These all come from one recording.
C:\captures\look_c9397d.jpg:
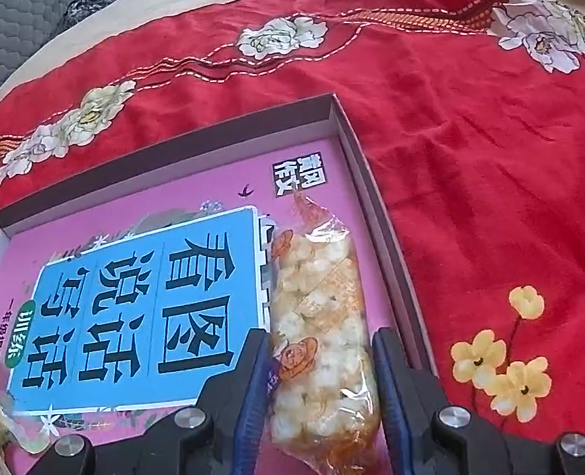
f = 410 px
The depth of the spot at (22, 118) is 47.3 centimeters.
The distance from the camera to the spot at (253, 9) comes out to 47.1 centimeters.
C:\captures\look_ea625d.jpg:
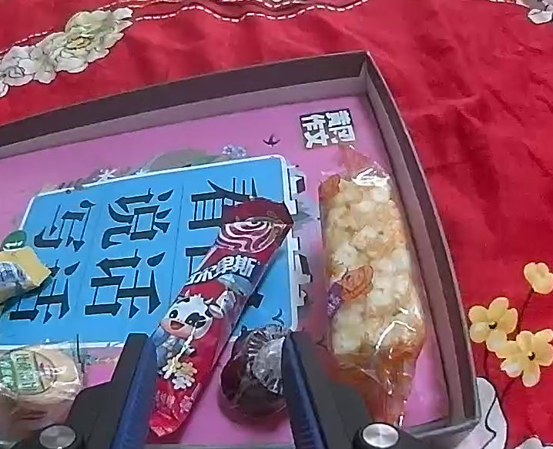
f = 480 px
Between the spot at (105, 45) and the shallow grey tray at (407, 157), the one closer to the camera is the shallow grey tray at (407, 157).
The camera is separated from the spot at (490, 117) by 25.5 centimeters.
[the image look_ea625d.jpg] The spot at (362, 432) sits 8.1 centimeters from the camera.
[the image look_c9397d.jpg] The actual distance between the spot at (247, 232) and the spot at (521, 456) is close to 17.9 centimeters.
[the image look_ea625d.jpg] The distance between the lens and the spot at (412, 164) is 21.5 centimeters.
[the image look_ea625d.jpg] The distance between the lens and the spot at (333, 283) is 15.6 centimeters.
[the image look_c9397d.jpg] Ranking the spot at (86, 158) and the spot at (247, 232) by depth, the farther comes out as the spot at (86, 158).
